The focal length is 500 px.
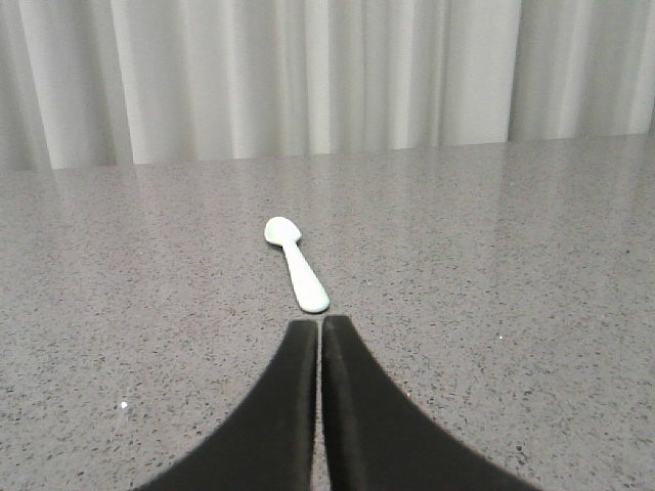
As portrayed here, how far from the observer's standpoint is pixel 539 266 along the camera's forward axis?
16.05 inches

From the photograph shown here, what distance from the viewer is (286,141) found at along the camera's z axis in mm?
801

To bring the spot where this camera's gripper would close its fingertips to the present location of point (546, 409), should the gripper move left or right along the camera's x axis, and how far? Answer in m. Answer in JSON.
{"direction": "right", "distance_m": 0.118}

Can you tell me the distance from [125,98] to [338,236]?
0.413 meters

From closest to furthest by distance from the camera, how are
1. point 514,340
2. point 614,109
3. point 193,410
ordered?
point 193,410
point 514,340
point 614,109

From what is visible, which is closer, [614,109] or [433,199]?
[433,199]

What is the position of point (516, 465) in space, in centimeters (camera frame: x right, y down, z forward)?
(9.1, 11.0, 23.1)

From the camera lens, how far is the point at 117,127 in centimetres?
76.1

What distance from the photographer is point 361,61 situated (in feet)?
2.515

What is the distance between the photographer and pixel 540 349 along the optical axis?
0.309 m

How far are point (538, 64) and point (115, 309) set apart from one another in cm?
71.4

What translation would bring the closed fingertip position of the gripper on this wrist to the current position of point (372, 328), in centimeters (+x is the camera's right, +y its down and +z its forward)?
(3.7, 3.9, 21.4)

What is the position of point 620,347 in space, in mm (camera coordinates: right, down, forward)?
(183, 75, 307)

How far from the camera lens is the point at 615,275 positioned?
38.9 cm

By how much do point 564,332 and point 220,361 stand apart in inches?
8.49

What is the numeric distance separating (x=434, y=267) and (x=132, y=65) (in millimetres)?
516

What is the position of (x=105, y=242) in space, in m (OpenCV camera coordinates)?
(-0.197, 0.019, 0.481)

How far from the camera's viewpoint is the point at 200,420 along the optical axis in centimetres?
26.4

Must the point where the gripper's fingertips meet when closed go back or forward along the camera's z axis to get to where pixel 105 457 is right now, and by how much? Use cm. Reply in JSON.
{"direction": "forward", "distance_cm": 12.3}

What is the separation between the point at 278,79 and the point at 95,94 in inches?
10.55

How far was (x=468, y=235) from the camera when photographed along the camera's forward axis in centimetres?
46.8

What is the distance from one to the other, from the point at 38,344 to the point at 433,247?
31.2 cm

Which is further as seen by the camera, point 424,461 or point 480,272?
point 480,272

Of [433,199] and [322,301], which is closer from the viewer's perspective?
[322,301]

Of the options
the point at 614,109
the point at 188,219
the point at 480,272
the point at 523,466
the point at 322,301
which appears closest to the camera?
the point at 523,466

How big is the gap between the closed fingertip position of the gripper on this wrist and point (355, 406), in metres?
0.041

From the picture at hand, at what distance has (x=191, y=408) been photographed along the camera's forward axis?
0.272 meters
